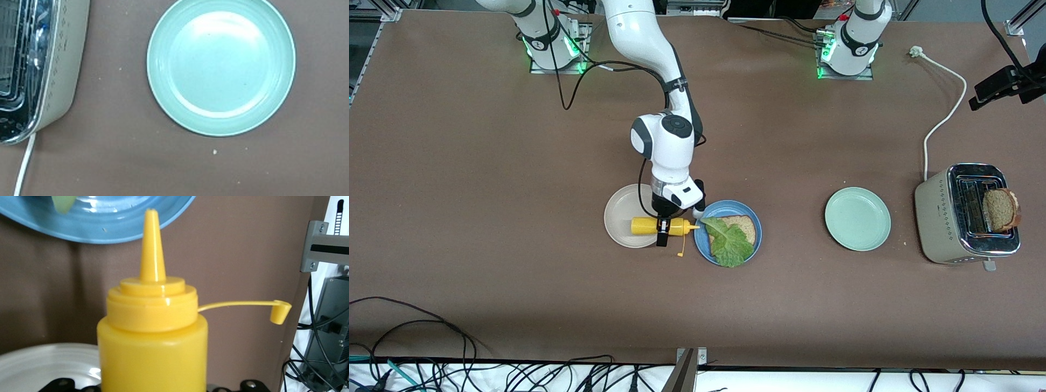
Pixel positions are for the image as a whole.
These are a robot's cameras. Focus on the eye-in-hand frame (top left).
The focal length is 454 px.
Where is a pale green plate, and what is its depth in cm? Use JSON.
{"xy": [221, 61], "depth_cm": 61.6}
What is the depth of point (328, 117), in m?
0.64
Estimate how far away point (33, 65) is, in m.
0.45
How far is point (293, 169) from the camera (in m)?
0.65
